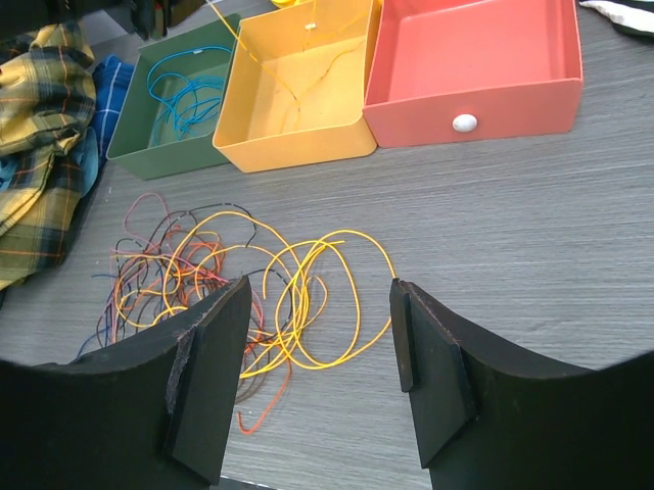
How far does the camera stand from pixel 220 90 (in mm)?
584

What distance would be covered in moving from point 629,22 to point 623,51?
0.024m

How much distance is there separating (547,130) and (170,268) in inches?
16.49

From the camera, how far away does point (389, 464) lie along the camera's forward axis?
0.314 metres

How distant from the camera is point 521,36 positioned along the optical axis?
422 millimetres

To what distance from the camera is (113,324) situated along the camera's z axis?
481mm

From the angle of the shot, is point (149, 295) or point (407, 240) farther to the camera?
point (149, 295)

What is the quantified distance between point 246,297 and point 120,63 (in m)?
0.672

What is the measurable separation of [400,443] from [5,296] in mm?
612

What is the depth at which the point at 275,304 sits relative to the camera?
0.410 meters

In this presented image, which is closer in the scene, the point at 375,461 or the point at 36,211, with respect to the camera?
the point at 375,461

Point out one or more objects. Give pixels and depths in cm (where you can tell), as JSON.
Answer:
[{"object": "cables", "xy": [215, 276]}, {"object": "green tray", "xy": [134, 133], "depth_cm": 57.4}]

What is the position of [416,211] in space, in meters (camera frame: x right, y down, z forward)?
(0.086, -0.032, 0.391)

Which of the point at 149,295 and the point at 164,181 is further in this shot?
the point at 164,181

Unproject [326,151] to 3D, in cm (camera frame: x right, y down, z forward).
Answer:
(-0.2, -10.1, 43.6)

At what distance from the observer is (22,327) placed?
550mm

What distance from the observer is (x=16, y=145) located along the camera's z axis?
1.783 ft

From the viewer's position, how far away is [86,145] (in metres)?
0.599
